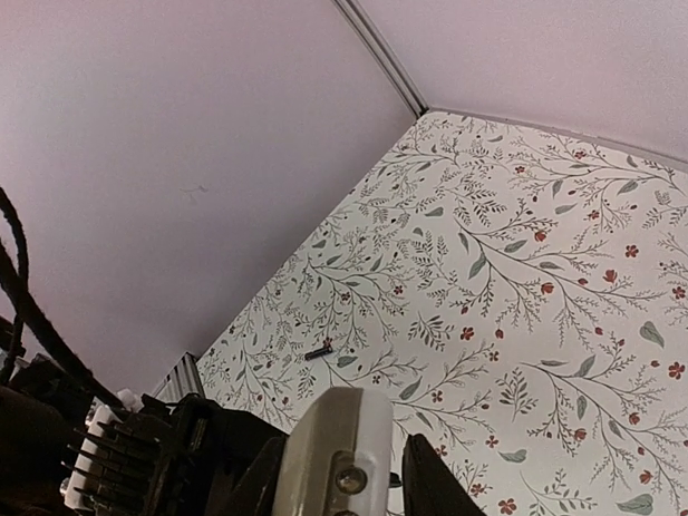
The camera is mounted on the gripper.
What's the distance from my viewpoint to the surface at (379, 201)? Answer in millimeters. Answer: 653 mm, roughly.
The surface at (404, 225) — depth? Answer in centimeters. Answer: 58.1 cm, roughly.
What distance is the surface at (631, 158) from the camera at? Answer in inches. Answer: 15.2 in from the camera.
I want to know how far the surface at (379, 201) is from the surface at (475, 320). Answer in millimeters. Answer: I'd say 305 mm.
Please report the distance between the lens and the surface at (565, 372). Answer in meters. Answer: Depth: 0.317 m.
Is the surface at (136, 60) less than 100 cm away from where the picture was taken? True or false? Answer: True.
